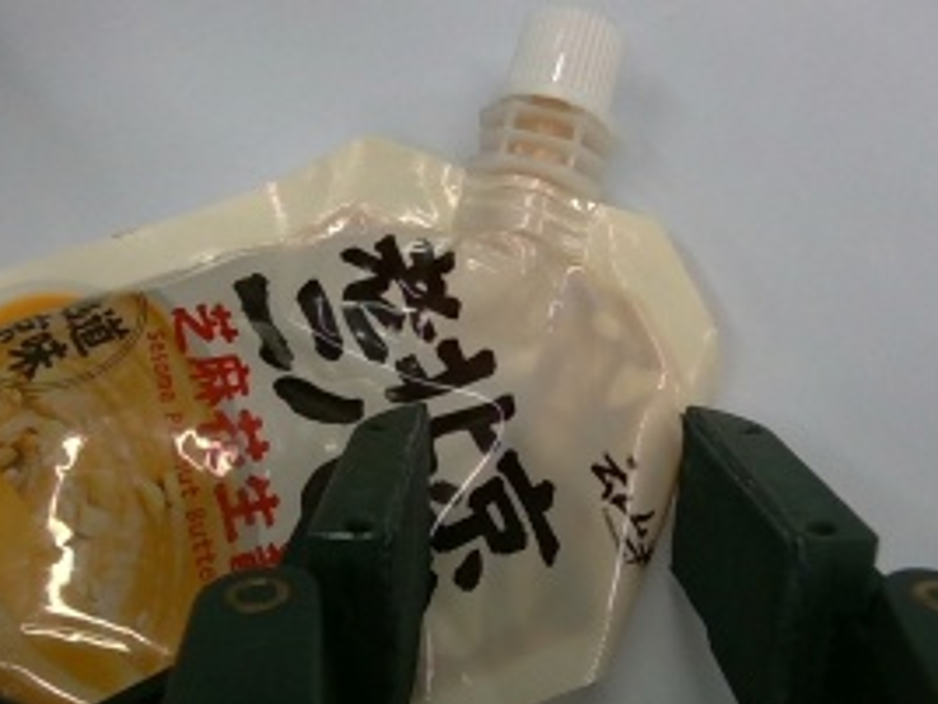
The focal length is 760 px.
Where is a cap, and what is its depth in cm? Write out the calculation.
Location: (565, 68)
Edge pixels: (519, 42), (613, 72)
Size in pixels = sqrt((613 - 519)^2 + (72 - 42)^2) = 99 px
Physical size ≈ 1.6 cm
Distance from the camera = focal length * physical size / size in pixels = 760 * 1.6 / 99 = 12.3 cm
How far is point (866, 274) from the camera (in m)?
0.125
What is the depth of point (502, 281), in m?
0.111
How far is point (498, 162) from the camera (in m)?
0.118
